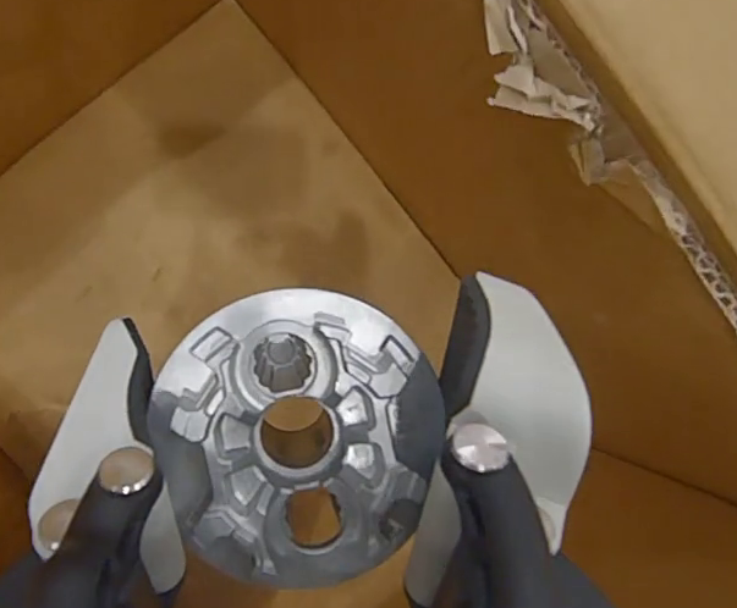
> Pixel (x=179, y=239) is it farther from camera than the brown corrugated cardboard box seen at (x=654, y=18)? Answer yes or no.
Yes.
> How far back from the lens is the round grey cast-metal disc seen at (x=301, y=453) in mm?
120 mm.
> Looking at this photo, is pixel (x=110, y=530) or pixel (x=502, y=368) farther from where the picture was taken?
Pixel (x=502, y=368).
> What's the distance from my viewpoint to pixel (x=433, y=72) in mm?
184 mm.
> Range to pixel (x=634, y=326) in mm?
199 mm.
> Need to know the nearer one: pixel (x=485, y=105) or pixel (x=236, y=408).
Pixel (x=236, y=408).
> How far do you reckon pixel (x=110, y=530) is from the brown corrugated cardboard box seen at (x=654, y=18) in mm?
152 mm.
